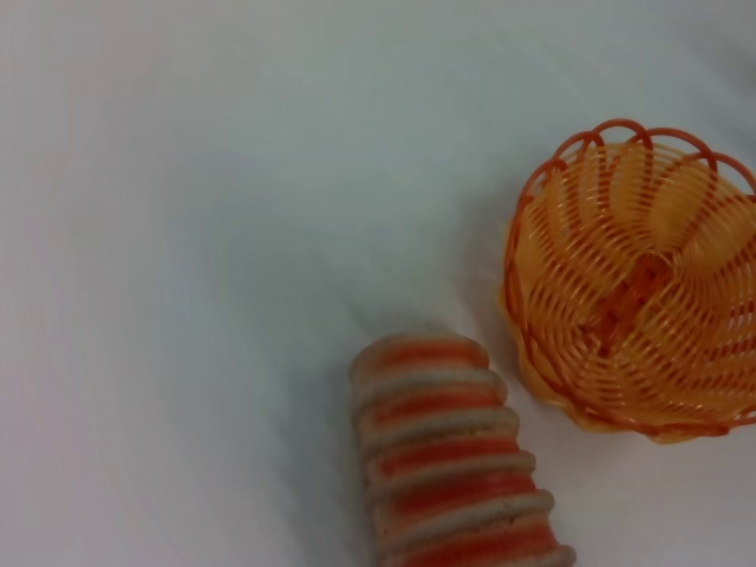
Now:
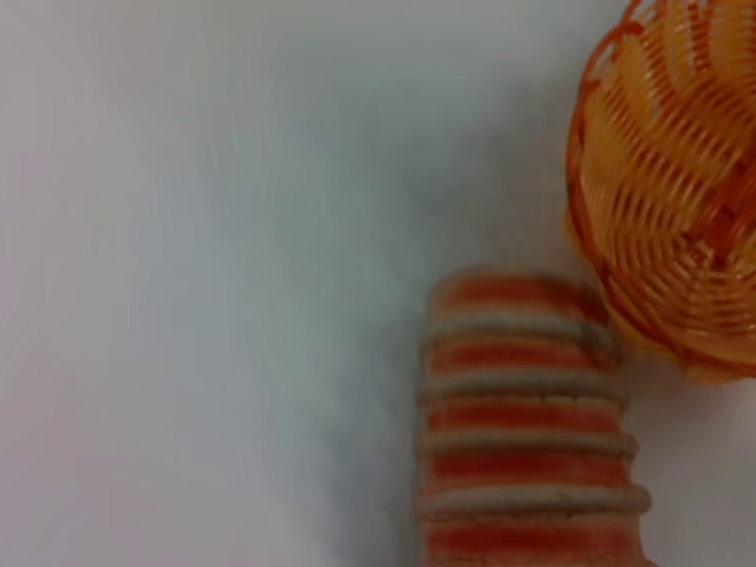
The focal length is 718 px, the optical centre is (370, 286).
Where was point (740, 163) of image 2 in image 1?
[624, 283]
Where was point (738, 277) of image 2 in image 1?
[616, 365]
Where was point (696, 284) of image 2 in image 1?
[586, 364]
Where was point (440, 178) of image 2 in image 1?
[395, 252]
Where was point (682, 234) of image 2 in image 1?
[578, 326]
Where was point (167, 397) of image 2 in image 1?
[148, 387]
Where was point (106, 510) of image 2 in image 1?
[83, 475]
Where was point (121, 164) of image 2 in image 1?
[132, 189]
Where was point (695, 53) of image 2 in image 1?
[599, 195]
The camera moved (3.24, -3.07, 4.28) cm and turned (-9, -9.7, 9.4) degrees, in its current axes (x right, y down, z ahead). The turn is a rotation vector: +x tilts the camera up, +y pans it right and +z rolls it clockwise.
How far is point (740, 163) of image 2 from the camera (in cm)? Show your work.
Match in image 1: (624, 283)
Lens distortion: small
With the camera's turn undone = (624, 283) rotated by (9, 9.7, -9.4) degrees = (763, 108)
Shift in y = 108 - 163 = -55 px
Pixels from centre = 108 - 286 = -178 px
Depth = (focal length * move down - pixels from centre * move ahead) / shift = (718 * (-3.07) - (-178) * 4.28) / (-55) = (-2204.26 - (-761.84)) / (-55) = -1442.42 / (-55) = 26.2 cm
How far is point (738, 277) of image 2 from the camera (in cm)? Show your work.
Match in image 1: (616, 365)
Lens distortion: small
With the camera's turn undone = (616, 365) rotated by (9, 9.7, -9.4) degrees = (762, 199)
Shift in y = 199 - 277 = -78 px
Pixels from centre = 199 - 286 = -87 px
Depth = (focal length * move down - pixels from centre * move ahead) / shift = (718 * (-3.07) - (-87) * 4.28) / (-78) = (-2204.26 - (-372.36)) / (-78) = -1831.9 / (-78) = 23.5 cm
